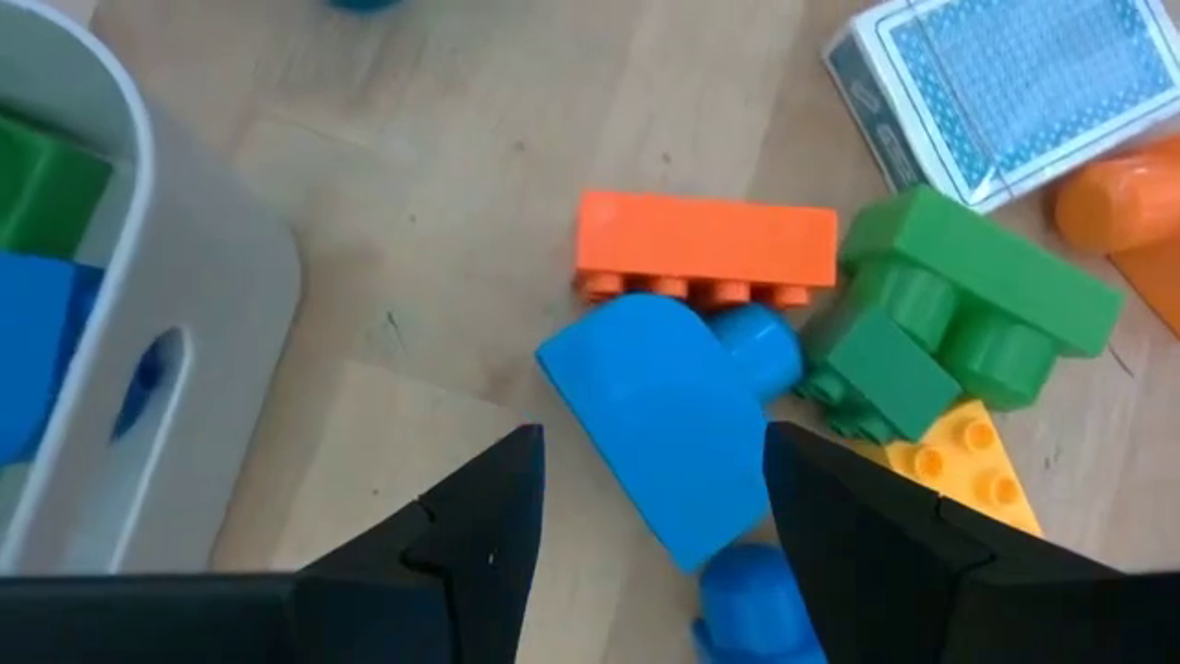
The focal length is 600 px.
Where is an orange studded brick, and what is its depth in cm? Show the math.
Position in the image: (703, 248)
Endpoints: (578, 245), (834, 258)
Size in pixels = √((834 - 578)² + (258 - 245)²) = 256 px
True size ≈ 6.3 cm
Depth = focal length × true size / size in pixels = 600 × 6.3 / 256 = 14.8 cm
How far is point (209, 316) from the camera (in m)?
0.117
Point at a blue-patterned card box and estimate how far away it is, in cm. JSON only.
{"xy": [998, 91], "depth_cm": 16.8}
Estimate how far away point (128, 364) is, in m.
0.097
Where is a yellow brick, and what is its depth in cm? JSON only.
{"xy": [959, 469], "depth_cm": 15.5}
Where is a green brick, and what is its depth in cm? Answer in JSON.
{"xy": [950, 308], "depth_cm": 15.4}
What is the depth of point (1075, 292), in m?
0.152
